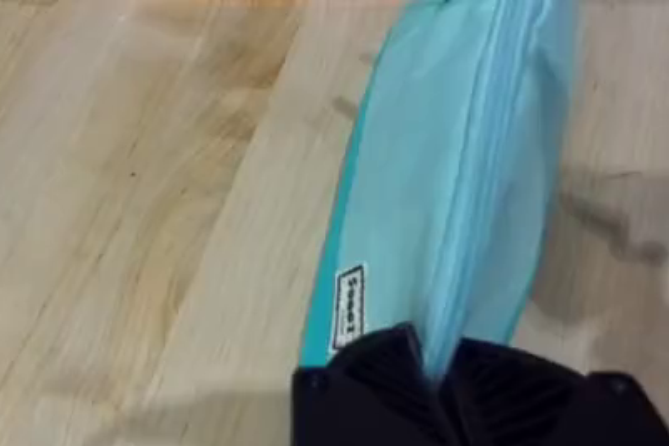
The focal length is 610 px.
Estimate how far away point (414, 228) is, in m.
0.20
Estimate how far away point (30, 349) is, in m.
0.28
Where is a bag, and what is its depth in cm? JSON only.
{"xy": [431, 251], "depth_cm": 19.4}
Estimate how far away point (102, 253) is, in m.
0.30
